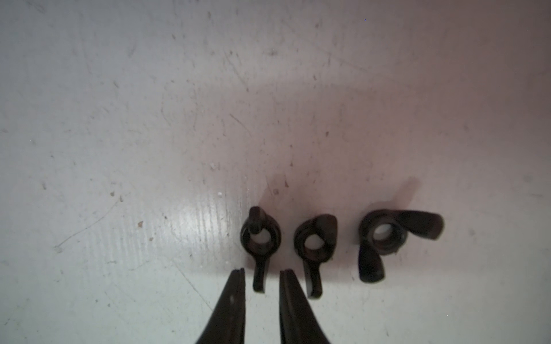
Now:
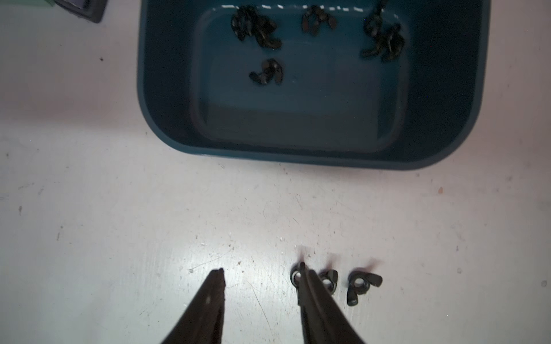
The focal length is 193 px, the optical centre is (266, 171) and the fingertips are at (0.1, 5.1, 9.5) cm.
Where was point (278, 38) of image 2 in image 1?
out of view
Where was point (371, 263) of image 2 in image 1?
[411, 190]
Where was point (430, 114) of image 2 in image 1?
out of view
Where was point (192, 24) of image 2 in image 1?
out of view
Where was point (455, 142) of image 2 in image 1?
out of view
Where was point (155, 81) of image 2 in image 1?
out of view
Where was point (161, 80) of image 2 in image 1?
out of view
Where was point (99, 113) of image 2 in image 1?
out of view
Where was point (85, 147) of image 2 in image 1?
out of view
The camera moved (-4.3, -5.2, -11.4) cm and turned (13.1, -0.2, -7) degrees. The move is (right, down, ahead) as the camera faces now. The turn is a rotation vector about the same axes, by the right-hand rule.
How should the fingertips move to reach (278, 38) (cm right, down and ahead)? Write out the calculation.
Same point in image 1: out of view, so can't triangulate
Estimated depth ≈ 20.5 cm
Right of the camera ≈ 1.3 cm
Down from the camera ≈ -13.3 cm
Offset = (right, down, depth) - fingertips = (1.3, -13.3, 20.5) - (0.1, 5.1, 9.5) = (1.2, -18.4, 11.0) cm
Between the fingers? no
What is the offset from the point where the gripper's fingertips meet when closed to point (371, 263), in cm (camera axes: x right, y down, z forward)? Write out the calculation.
Same point in image 1: (411, 190)
Lens distortion: small
Corrected for the turn = (411, 190) rotated by (-13.1, 0.2, 7) degrees = (415, 256)
Shift in x = 415 - 371 = 44 px
Pixels from centre = 415 - 266 = 149 px
Depth = (focal length * move right - pixels from centre * move ahead) / shift = (193 * (-4.3) - 149 * (-11.4)) / 44 = (-829.9 - (-1698.6)) / 44 = 868.7 / 44 = 19.7 cm
Right of the camera ≈ 10.8 cm
Down from the camera ≈ 8.8 cm
Offset = (right, down, depth) - fingertips = (10.8, 8.8, 19.7) - (0.1, 5.1, 9.5) = (10.7, 3.7, 10.2) cm
Between the fingers? no
